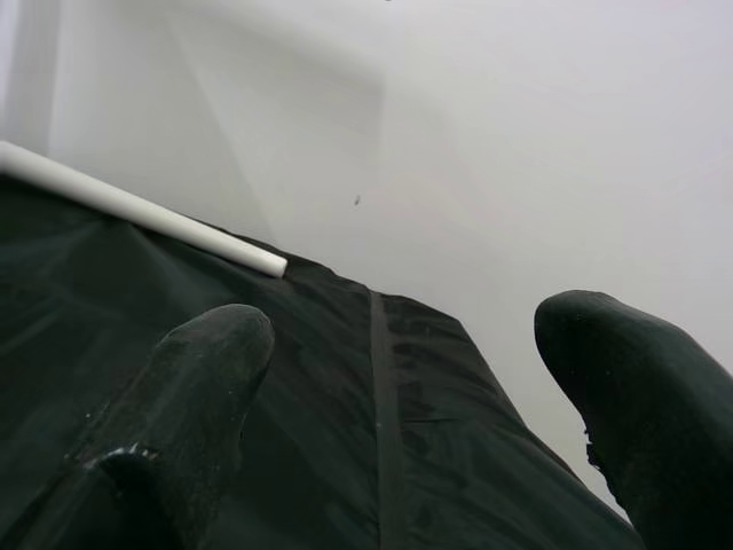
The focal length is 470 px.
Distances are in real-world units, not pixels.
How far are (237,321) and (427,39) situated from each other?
0.551 m

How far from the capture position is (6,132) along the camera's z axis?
568 millimetres

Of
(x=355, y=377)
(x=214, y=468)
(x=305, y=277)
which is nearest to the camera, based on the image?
(x=214, y=468)

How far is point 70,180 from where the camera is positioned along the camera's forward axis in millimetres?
513

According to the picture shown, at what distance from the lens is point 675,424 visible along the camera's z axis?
0.063 metres

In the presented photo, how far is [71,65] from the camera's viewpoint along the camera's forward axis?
21.83 inches

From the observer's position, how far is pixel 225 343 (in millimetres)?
77

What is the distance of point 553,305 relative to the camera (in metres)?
0.095

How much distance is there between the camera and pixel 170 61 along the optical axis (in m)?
0.554

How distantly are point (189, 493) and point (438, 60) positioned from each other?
22.69 inches

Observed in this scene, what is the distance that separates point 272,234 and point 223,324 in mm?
533

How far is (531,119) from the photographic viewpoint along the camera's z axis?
0.570 metres

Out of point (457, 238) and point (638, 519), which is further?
point (457, 238)

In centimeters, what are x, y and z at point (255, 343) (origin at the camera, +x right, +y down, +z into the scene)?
(-2.1, 1.4, 8.7)

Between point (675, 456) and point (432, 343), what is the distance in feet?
1.450

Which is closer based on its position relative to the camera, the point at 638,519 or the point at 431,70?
the point at 638,519

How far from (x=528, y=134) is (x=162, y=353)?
1.907ft

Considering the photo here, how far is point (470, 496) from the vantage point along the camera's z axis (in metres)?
0.246

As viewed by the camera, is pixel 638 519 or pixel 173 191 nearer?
pixel 638 519

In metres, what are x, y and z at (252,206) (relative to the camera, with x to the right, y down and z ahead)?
(-0.149, -0.078, 0.595)

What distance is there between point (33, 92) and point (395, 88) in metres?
0.439

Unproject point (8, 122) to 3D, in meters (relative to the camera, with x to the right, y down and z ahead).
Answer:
(-0.442, -0.178, 0.566)

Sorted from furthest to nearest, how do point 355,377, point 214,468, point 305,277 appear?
point 305,277
point 355,377
point 214,468
